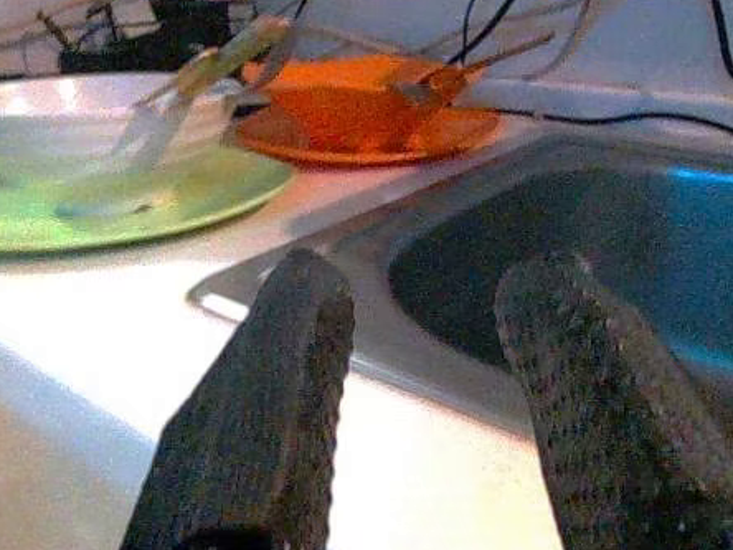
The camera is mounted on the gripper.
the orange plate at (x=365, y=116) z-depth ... 19.5in.
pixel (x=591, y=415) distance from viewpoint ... 2.9in.
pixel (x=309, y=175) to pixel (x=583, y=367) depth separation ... 15.6in.
